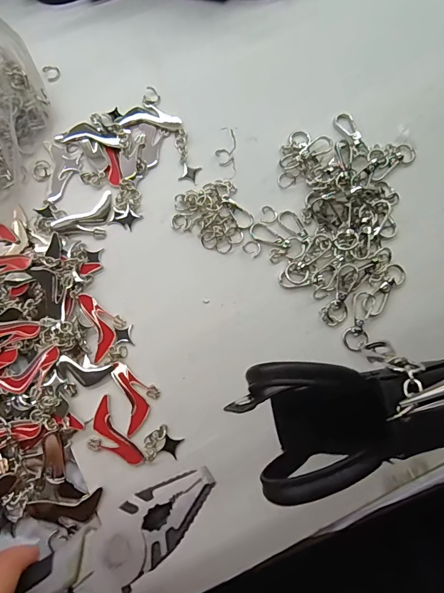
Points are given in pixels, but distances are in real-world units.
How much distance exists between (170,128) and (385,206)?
0.538ft

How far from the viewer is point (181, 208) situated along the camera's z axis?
281 mm

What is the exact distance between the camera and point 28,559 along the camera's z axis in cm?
17.5

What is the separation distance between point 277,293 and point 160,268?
0.083 m

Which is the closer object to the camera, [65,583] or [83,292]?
[65,583]

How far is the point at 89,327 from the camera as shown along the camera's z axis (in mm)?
260

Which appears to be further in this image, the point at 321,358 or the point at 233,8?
the point at 233,8

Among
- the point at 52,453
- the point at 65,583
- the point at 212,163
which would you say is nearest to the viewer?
the point at 65,583

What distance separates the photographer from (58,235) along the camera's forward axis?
0.866 feet

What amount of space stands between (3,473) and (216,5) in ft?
1.237

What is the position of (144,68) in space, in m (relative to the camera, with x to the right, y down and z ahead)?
(-0.062, -0.180, 0.300)

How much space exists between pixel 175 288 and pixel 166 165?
0.306ft

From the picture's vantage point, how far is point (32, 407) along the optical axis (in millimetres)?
247

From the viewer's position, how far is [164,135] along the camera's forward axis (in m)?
0.288

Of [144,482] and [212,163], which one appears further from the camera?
[212,163]

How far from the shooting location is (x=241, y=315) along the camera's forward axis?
0.273m

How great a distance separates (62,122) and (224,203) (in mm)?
137

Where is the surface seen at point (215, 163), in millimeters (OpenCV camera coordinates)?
(-5, -99, 288)

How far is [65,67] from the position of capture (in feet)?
0.959

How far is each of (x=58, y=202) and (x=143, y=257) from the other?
7.4 cm

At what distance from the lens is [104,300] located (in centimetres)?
26.5

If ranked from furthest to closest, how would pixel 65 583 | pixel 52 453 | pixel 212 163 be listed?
pixel 212 163 → pixel 52 453 → pixel 65 583

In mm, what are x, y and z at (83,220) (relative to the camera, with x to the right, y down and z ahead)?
(-99, -54, 270)
